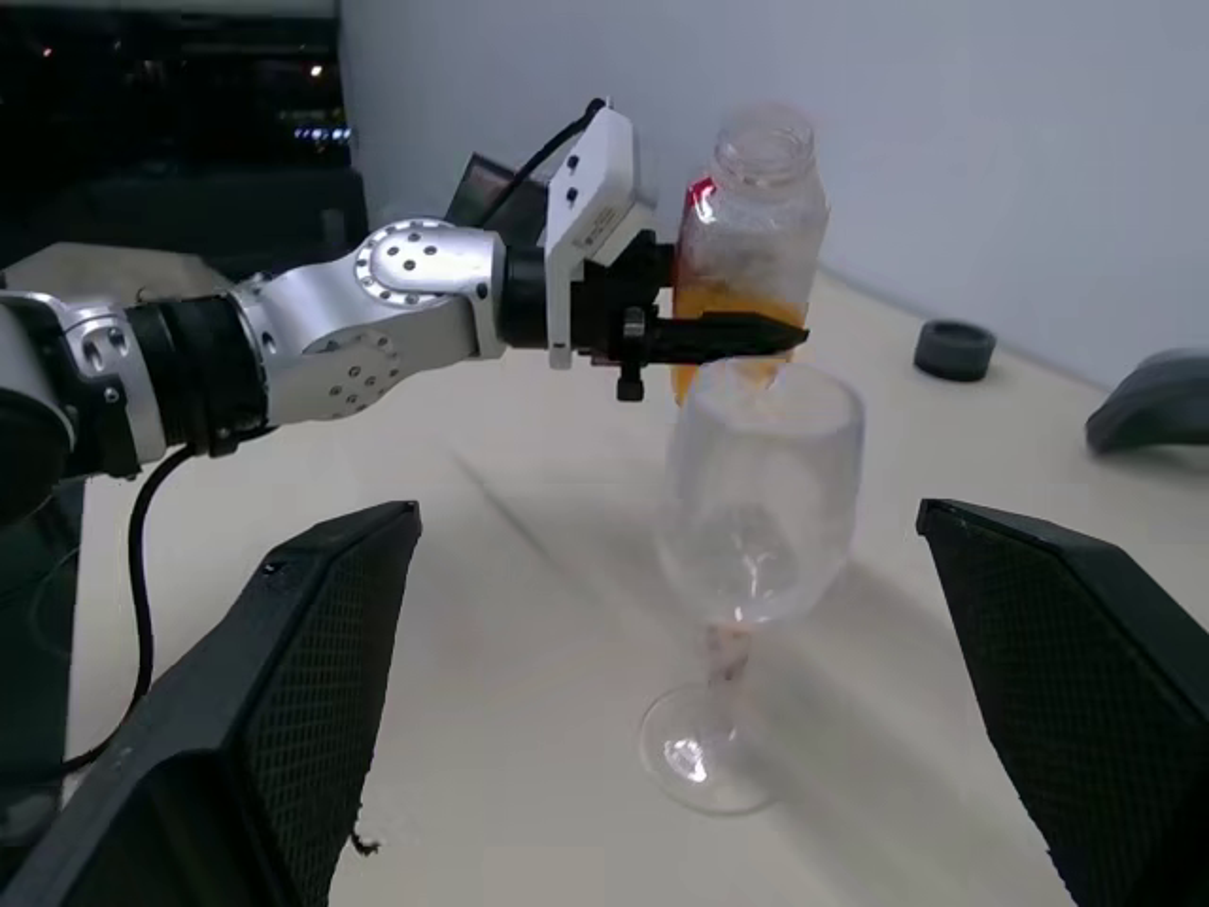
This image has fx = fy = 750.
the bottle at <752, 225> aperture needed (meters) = 0.058
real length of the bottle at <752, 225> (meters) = 0.082
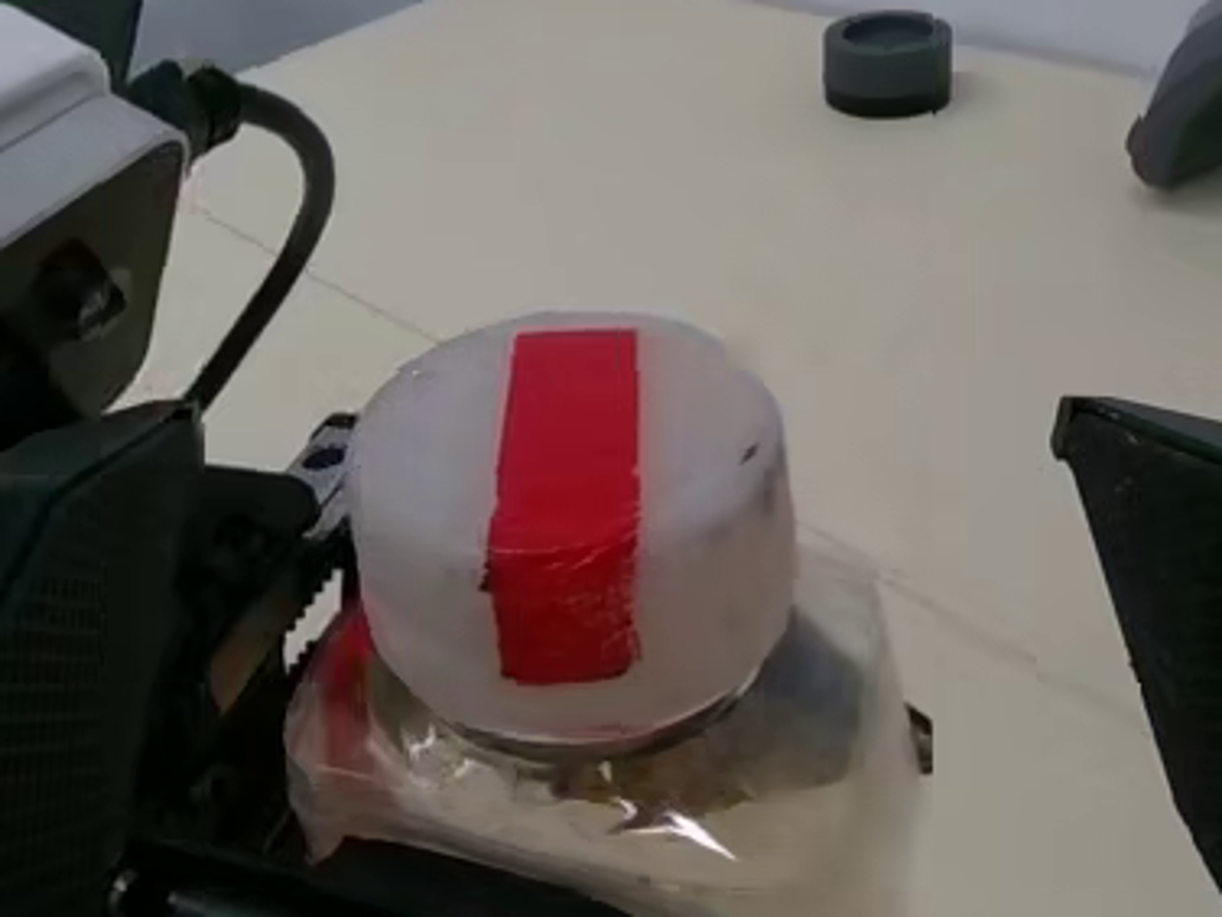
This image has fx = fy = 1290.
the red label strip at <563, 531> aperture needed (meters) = 0.010
